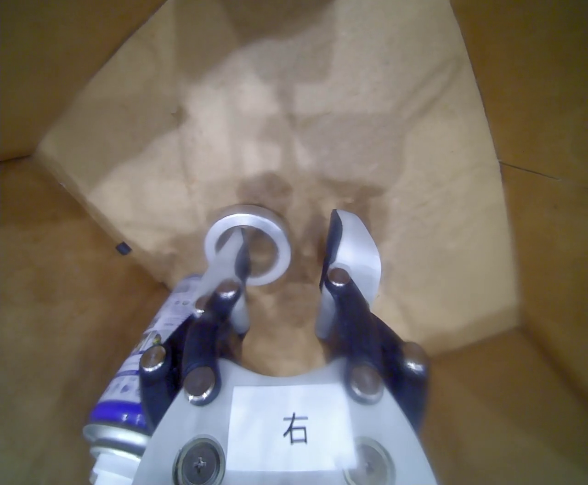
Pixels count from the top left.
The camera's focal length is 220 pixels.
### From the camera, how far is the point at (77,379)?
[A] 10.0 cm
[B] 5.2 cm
A

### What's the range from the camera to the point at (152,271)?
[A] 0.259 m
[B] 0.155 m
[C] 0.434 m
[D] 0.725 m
B

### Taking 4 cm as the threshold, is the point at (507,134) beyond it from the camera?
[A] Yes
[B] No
A

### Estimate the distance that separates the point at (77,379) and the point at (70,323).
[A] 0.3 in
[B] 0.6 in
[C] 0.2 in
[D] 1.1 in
D

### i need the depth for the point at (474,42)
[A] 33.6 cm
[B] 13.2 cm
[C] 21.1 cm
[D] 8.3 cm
D

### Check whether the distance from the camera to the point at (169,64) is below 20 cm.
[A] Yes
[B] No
A

